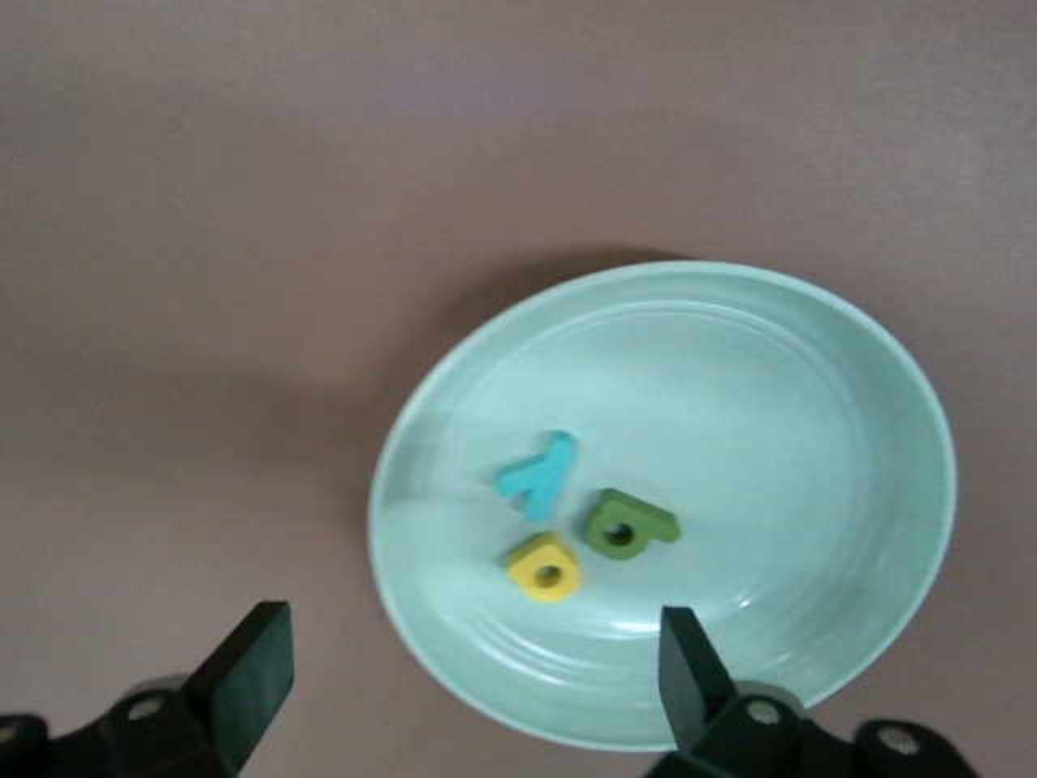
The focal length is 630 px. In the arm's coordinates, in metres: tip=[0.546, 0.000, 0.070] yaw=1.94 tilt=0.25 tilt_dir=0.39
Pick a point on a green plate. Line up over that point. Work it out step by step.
Green plate: at (733, 396)
Going straight down, the gripper lands at: (489, 486)
Offset right in the image ≈ 0.085 m
Offset up in the image ≈ 0.035 m
Image right, in the arm's axes = (cos(yaw), sin(yaw)) = (cos(1.94), sin(1.94)) = (-0.361, 0.933)
Image up, in the arm's axes = (-sin(yaw), cos(yaw)) = (-0.933, -0.361)
Move = offset right × image right + offset up × image up = 0.085 × (-0.361, 0.933) + 0.035 × (-0.933, -0.361) = (-0.063, 0.067) m
Target = tip + move = (0.546, 0.000) + (-0.063, 0.067) = (0.483, 0.067) m
Length of the move = √((-0.063)² + 0.067²) = 0.092 m
Lined up before the move (within 0.02 m)? 0.092 ≥ 0.02, so no
